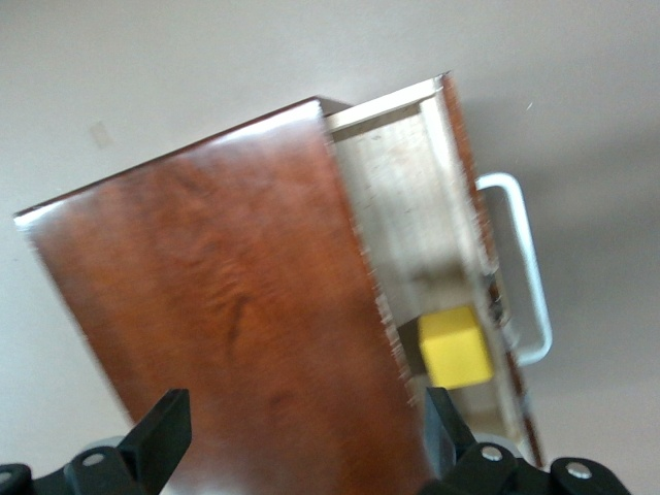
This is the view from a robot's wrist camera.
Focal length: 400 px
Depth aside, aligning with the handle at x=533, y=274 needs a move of 246 millimetres right and 8 millimetres up.
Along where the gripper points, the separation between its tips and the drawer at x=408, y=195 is 175 millimetres.
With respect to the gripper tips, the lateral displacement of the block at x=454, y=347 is 107 millimetres right.
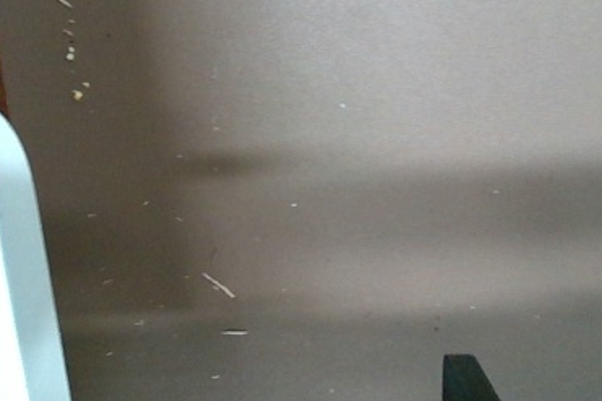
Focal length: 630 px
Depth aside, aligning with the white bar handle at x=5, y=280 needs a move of 42 millimetres left and 42 millimetres up.
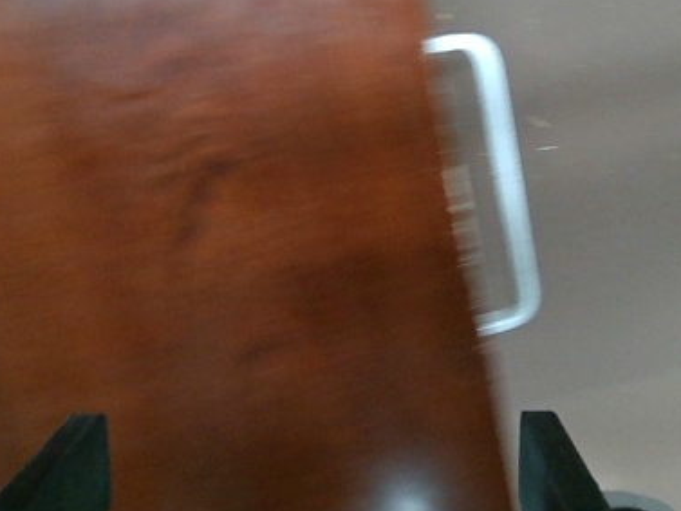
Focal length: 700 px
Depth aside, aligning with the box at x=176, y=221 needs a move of 71 millimetres left and 29 millimetres up.
